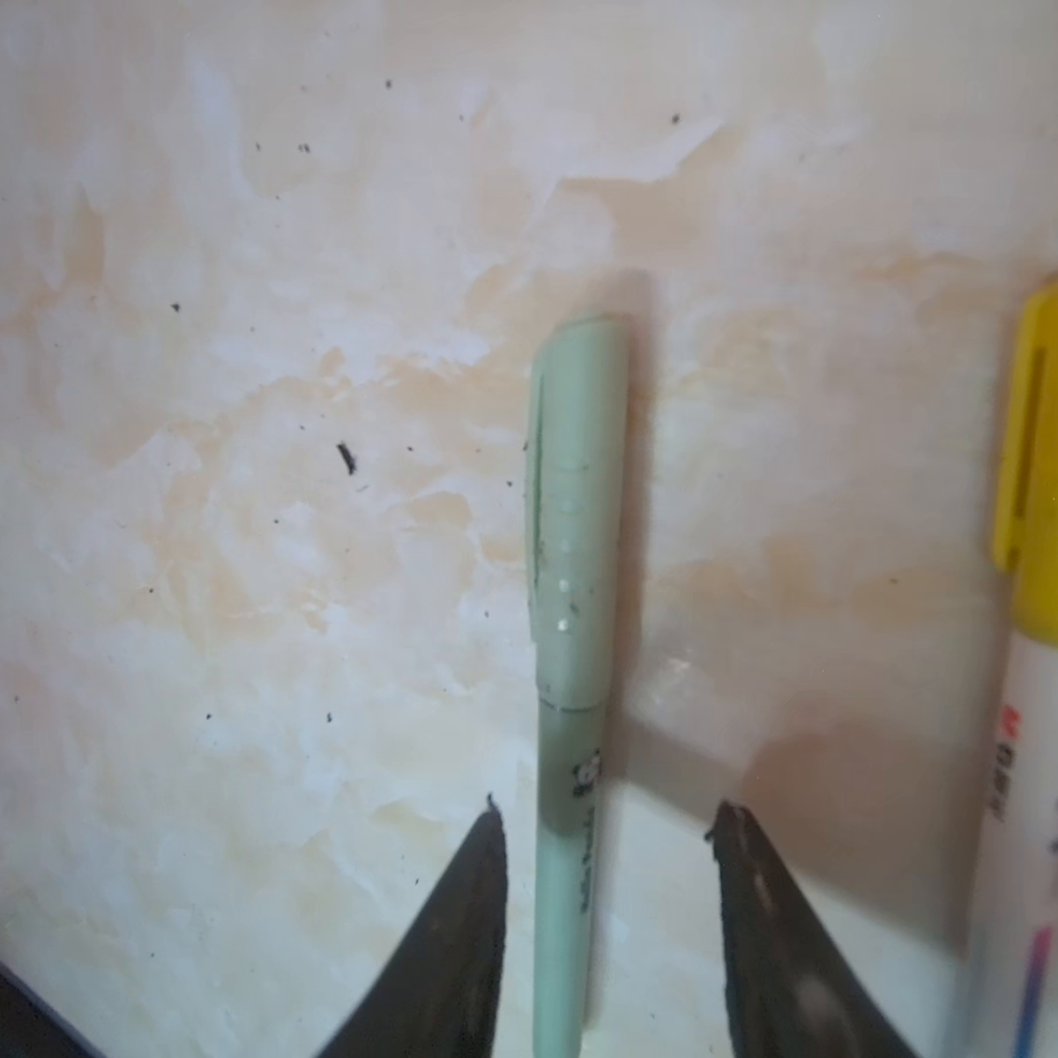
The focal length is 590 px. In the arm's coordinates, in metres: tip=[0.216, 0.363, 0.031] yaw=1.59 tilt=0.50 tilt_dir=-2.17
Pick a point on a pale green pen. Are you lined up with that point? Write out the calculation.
Pale green pen: at (576, 549)
Spot straight below the gripper: (637, 782)
Error right in the image ≈ -0.007 m
Error up in the image ≈ 0.043 m
Image right, in the arm's axes = (cos(yaw), sin(yaw)) = (cos(1.59), sin(1.59)) = (-0.019, 1.000)
Image up, in the arm's axes = (-sin(yaw), cos(yaw)) = (-1.000, -0.019)
Move = error right × image right + error up × image up = -0.007 × (-0.019, 1.000) + 0.043 × (-1.000, -0.019) = (-0.043, -0.008) m
Goal = tip + move = (0.216, 0.363) + (-0.043, -0.008) = (0.173, 0.355) m
Distance to move = √((-0.043)² + (-0.008)²) = 0.044 m
Lined up (within 0.02 m)? 0.044 ≥ 0.02, so no
